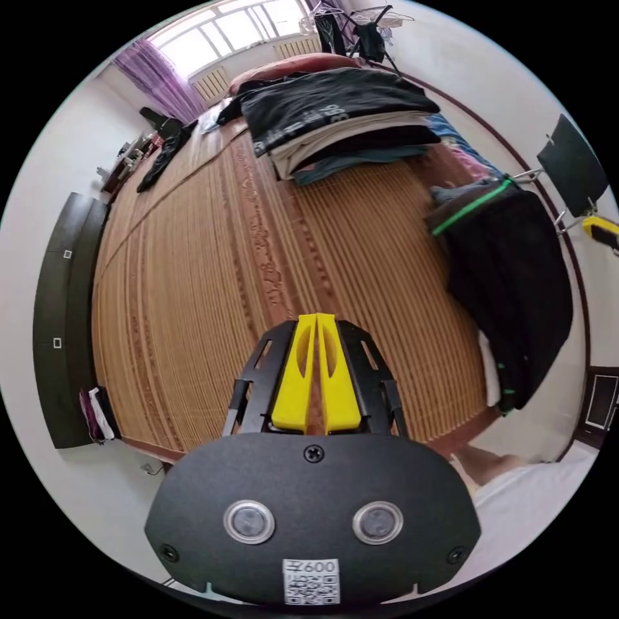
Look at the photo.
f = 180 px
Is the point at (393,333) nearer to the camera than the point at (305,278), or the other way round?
the point at (393,333)

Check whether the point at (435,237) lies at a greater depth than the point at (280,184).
nope

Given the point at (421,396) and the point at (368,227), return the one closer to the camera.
the point at (421,396)

